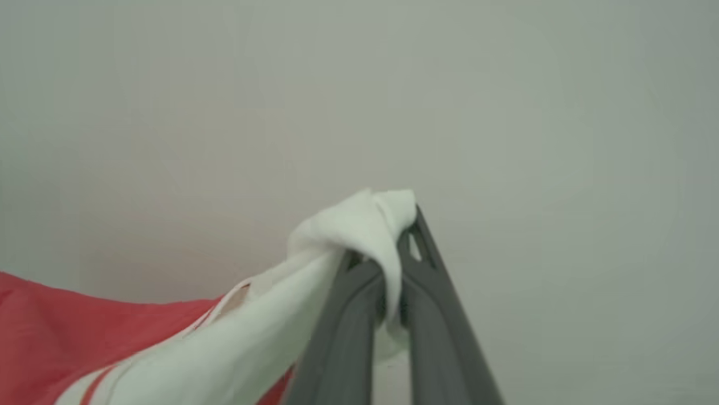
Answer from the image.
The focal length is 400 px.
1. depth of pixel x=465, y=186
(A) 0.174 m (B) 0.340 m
B
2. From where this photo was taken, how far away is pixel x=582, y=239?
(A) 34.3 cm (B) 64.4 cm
A
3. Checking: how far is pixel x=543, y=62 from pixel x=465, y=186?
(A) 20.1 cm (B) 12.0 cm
B
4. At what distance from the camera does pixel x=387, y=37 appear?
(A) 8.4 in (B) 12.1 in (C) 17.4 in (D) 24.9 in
B
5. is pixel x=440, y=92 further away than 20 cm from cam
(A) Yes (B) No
A
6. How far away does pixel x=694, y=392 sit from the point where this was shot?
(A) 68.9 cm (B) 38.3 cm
B
